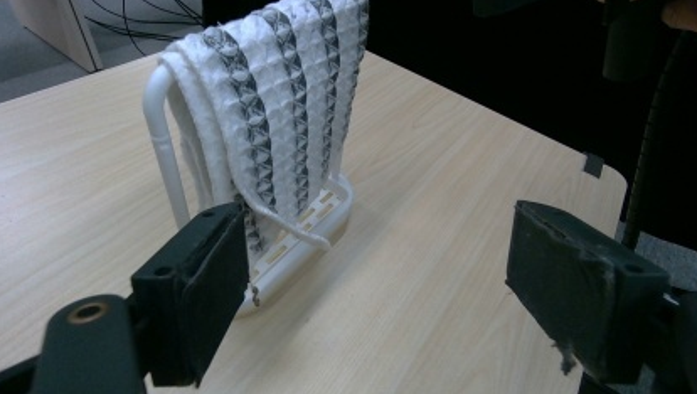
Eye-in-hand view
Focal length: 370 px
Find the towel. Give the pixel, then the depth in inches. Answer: 271,95, 6.8 inches
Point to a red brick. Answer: No red brick in this image.
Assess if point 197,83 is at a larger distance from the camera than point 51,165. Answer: No.
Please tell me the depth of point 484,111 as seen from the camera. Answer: 20.2 inches.
